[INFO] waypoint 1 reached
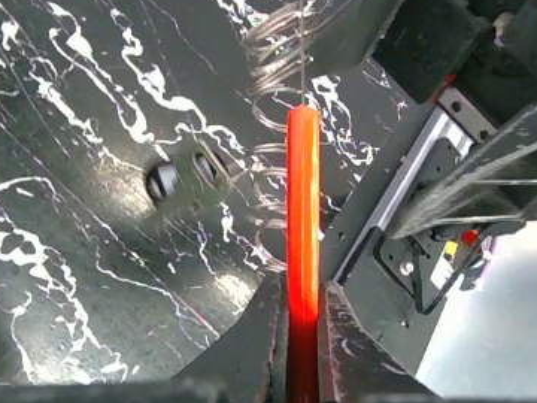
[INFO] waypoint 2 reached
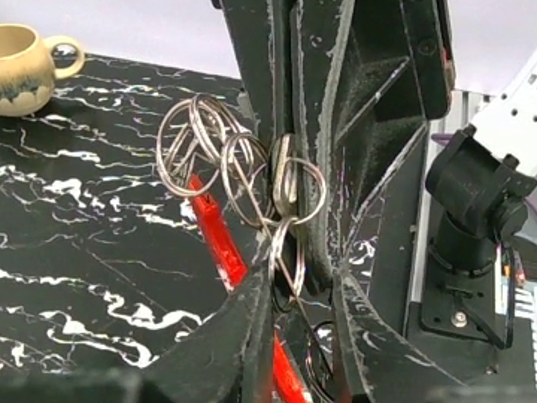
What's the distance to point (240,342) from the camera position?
0.102 m
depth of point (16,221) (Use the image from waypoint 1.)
0.391 m
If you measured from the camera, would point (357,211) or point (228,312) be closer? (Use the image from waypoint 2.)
Point (228,312)
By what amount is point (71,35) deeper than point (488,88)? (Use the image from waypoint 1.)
0.172 m
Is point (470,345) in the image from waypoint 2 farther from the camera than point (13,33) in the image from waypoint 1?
Yes
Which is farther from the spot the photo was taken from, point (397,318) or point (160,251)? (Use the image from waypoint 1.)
Point (397,318)
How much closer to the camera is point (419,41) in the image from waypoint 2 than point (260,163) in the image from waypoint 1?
0.336 m
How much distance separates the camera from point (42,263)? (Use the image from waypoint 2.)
0.587 m
